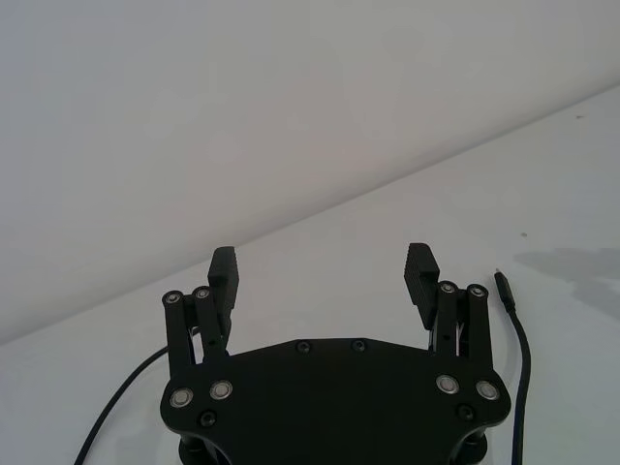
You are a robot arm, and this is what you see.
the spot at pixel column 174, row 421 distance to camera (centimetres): 9.8
